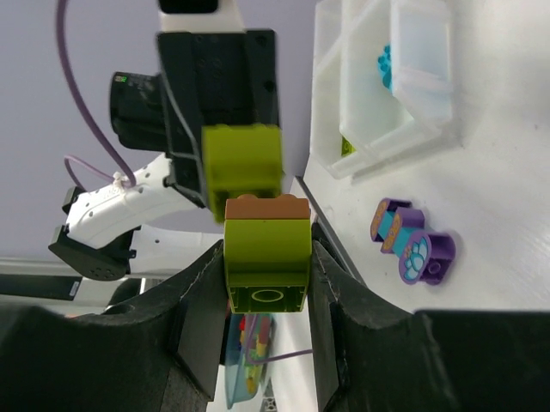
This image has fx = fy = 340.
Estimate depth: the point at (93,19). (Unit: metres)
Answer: ~0.624 m
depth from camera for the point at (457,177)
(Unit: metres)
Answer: ~0.354 m
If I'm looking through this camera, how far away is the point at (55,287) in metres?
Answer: ~0.880 m
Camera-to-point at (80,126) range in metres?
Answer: ~0.710 m
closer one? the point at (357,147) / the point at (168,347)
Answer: The point at (168,347)
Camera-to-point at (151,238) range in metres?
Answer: ~0.518 m
